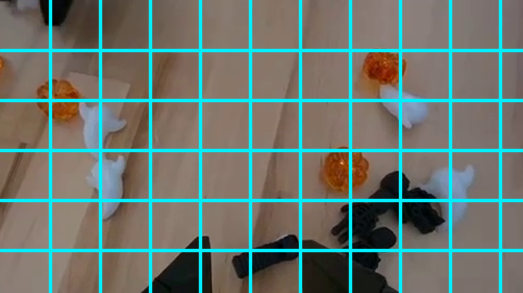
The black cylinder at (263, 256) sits 0.062 m from the gripper's fingertips.
